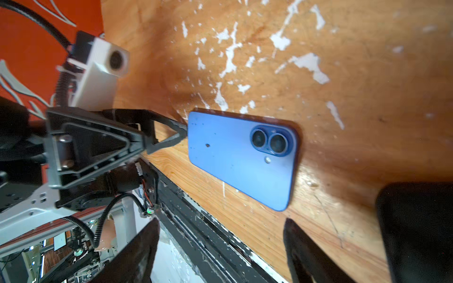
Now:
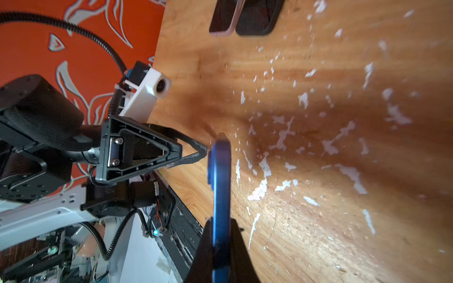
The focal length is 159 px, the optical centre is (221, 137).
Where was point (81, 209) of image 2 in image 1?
[57, 206]
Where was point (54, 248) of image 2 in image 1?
[79, 250]
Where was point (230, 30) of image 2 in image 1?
out of view
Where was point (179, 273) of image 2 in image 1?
[176, 240]
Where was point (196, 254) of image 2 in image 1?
on the gripper
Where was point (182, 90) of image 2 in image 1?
[133, 54]
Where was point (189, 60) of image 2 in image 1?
[131, 14]
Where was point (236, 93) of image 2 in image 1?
[178, 27]
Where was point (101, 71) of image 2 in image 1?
[50, 62]
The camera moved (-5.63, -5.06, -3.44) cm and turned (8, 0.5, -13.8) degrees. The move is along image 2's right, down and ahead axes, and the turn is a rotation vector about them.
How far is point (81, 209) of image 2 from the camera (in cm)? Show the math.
Match in image 1: (57, 206)
Lens distortion: small
Without the rotation = (57, 206) rotated by (-8, -0.5, 13.8) degrees = (30, 189)
Disparity in x = 30 - 81 = -51 px
Pixels from centre = 30 - 221 = -191 px
Depth = (focal length * move right - pixels from centre * move ahead) / disparity = (159 * (-5.63) - (-191) * (-3.44)) / (-51) = (-895.17 - 657.04) / (-51) = -1552.21 / (-51) = 30.4 cm
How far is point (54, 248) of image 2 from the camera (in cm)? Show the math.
Match in image 1: (79, 250)
Lens distortion: small, but non-square pixels can throw off triangulation
Depth ~ 85.6 cm
